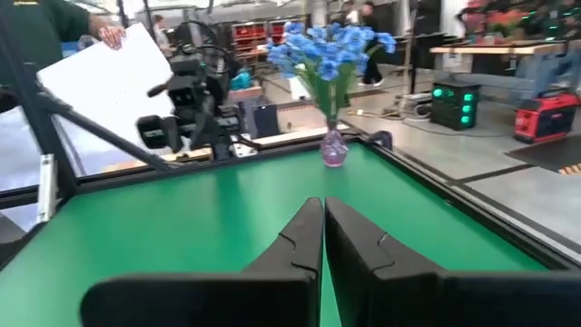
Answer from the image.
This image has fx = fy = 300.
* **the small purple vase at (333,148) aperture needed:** 6.2 cm
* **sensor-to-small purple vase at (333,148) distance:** 66.1 cm
